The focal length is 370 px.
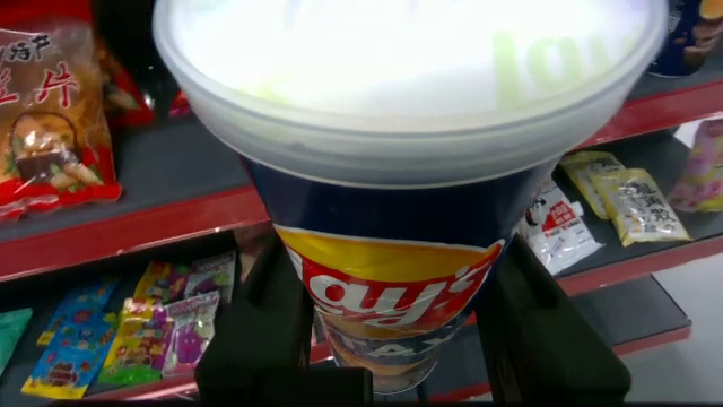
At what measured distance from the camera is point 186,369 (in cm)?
65.6

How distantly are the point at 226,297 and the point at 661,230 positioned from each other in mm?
897

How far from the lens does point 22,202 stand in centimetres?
37.2

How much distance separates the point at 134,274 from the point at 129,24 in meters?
0.54

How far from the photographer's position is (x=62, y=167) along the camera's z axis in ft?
1.20

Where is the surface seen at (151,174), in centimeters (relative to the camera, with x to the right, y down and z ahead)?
(-23.0, -4.1, 39.7)

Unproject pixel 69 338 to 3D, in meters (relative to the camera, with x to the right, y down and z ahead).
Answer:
(-0.585, 0.250, 0.727)

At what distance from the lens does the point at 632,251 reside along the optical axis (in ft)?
2.42

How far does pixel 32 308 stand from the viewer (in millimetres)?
806

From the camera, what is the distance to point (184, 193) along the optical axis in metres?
0.37

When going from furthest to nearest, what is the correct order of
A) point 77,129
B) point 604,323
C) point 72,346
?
1. point 604,323
2. point 72,346
3. point 77,129

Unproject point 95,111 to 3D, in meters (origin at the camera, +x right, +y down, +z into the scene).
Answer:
(-0.293, -0.111, 0.398)

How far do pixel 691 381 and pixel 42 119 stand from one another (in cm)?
155.7

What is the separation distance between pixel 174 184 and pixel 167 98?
0.619ft

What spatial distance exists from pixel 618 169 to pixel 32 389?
4.305ft

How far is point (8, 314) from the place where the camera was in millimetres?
798

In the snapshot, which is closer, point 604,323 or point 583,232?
point 583,232

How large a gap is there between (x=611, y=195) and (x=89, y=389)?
1127 millimetres

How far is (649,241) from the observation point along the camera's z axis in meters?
0.75

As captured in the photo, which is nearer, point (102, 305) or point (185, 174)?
point (185, 174)

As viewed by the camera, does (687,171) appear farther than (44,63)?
Yes

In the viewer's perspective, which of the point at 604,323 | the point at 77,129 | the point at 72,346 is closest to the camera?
the point at 77,129

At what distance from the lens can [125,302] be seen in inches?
29.55
